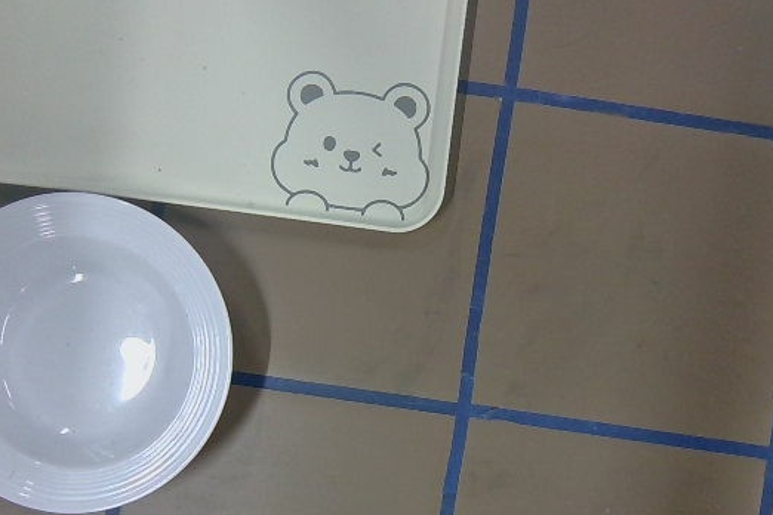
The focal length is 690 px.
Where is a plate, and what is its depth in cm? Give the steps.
Pixel: (83, 352)
Edges: (102, 196), (102, 509)
Size in the image = 509 - 196 = 313 px
Real size ≈ 22.1 cm
Distance from the camera = focal length * real size / size in the image = 690 * 22.1 / 313 = 48.7 cm
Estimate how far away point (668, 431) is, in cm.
51.8
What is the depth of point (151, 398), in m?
0.503
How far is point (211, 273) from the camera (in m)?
0.479
